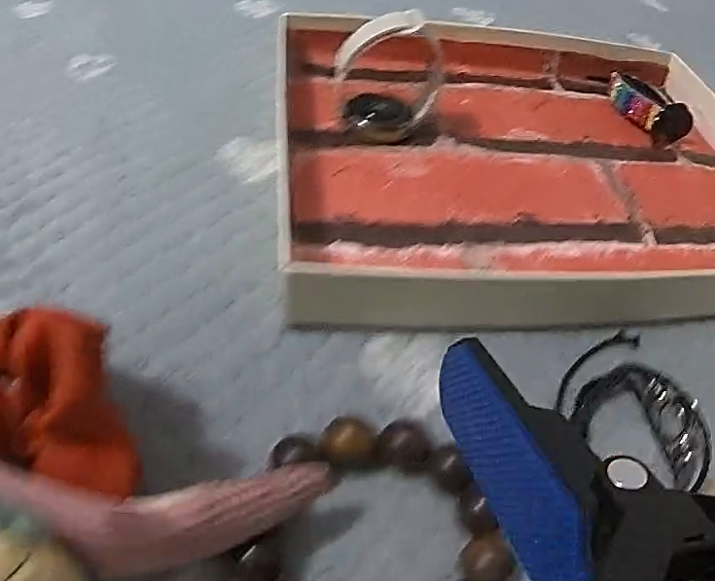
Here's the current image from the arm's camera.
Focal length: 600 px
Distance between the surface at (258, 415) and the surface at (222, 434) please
1.5 centimetres

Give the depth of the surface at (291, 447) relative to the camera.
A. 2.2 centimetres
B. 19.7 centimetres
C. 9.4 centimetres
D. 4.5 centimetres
B

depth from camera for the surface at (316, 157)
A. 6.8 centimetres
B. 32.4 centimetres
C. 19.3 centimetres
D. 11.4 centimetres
B

